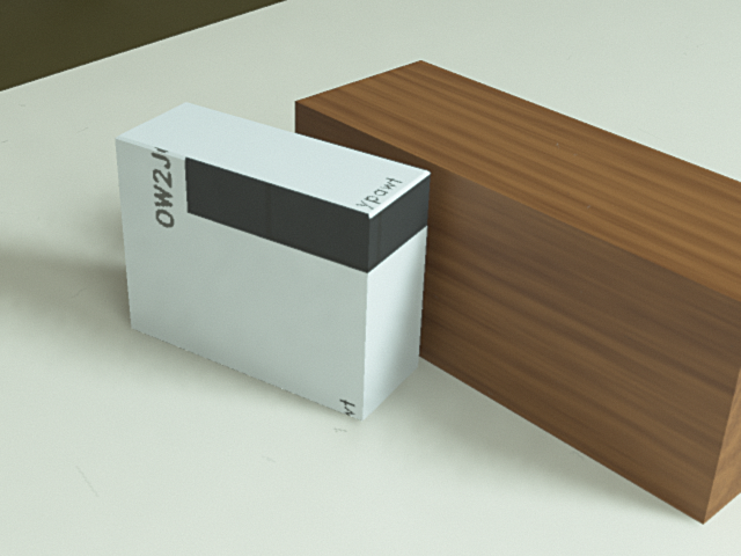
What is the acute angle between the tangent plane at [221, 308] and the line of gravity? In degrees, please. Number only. 0
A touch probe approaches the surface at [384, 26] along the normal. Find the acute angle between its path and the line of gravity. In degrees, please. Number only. 0
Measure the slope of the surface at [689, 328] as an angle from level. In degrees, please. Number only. 90
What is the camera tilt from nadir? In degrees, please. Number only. 59
